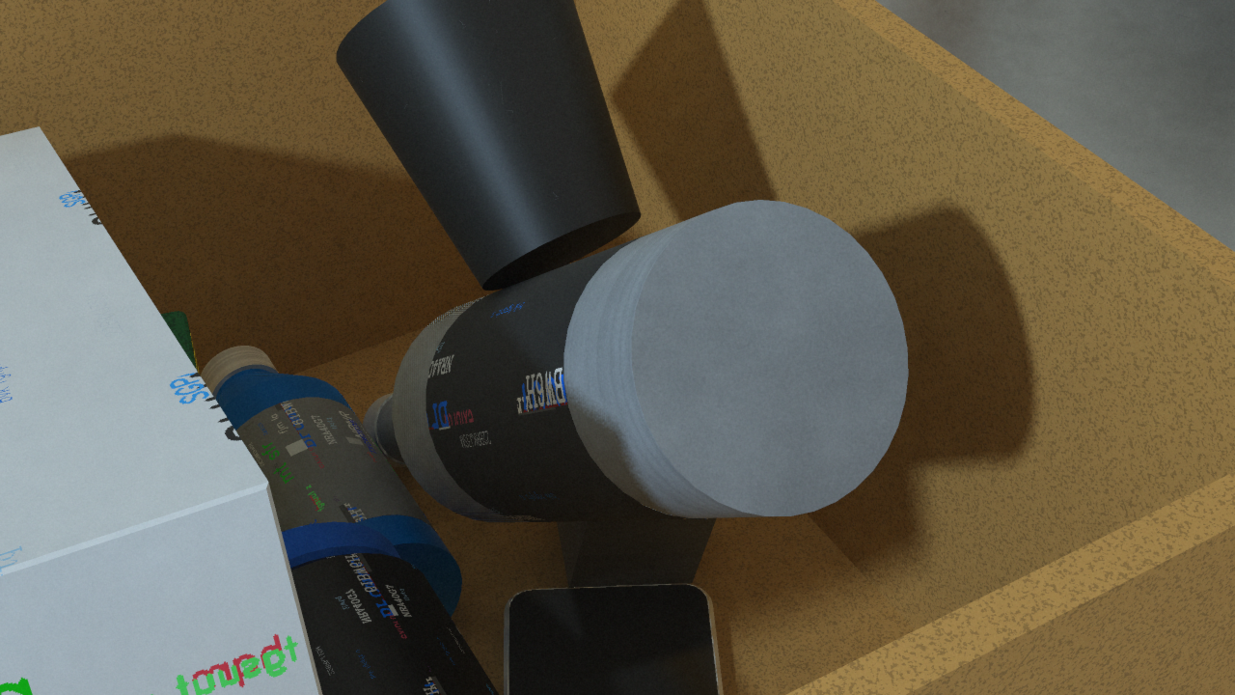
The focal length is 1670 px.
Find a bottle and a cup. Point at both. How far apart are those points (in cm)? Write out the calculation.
Bottle: at (660, 379), depth ≈ 38.6 cm
Cup: at (496, 127), depth ≈ 48.1 cm
Difference in the image plane ≈ 8.4 cm
Depth difference = 48.1 − 38.6 = 9.5 cm
Total distance = √(difference in the image plane² + depth difference²) = √(8.4² + 9.5²) = 12.7 cm
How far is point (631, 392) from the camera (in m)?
0.385
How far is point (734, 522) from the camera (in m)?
0.647
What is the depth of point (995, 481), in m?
0.528
